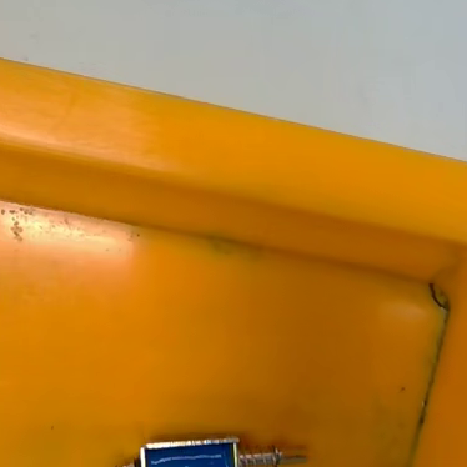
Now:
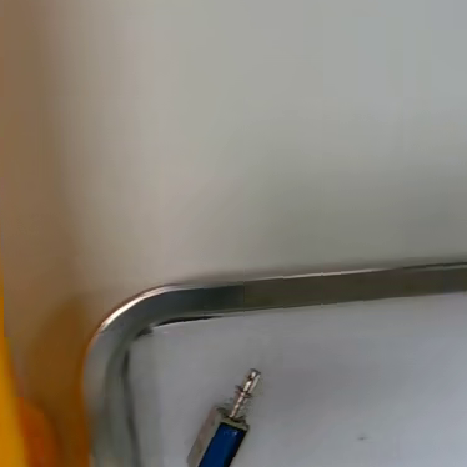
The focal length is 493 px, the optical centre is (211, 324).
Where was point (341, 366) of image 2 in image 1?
out of view
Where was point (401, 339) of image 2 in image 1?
out of view
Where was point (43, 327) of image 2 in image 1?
out of view
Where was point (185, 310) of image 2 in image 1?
out of view
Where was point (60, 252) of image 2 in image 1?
out of view
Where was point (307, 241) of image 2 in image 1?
out of view
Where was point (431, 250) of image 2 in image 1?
out of view
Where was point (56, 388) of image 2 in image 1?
out of view
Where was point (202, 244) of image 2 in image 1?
out of view
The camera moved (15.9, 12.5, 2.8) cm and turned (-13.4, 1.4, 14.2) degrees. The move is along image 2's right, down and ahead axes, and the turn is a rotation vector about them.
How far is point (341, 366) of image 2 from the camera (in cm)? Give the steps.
Same point in image 1: out of view, so can't triangulate
Depth ≈ 22.0 cm
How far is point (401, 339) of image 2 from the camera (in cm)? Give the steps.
Same point in image 1: out of view, so can't triangulate
Depth ≈ 22.1 cm
